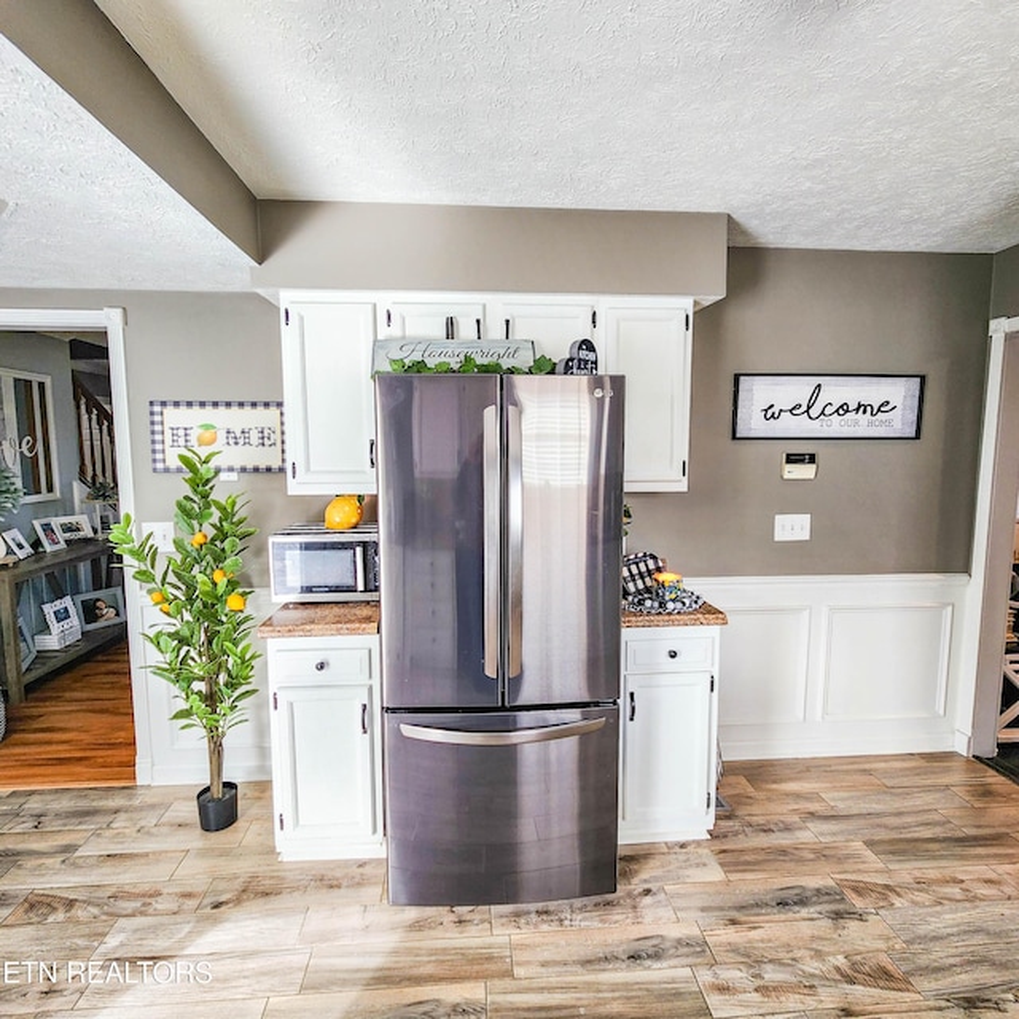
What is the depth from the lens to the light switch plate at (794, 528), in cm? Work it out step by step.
Opposite edges: (773, 528), (811, 528)
Actual span parallel to the image plane: about 18.2 cm
Span in pixels = 811 - 773 = 38 px
Focal length: about 600 px
Distance = focal length * actual span / span in pixels = 600 * 18.2 / 38 = 287.4 cm
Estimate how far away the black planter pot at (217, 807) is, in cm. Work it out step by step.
Opposite edges: (222, 782), (222, 830)
Actual span parallel to the image plane: about 19.8 cm
Span in pixels = 830 - 782 = 48 px
Distance = focal length * actual span / span in pixels = 600 * 19.8 / 48 = 247.5 cm
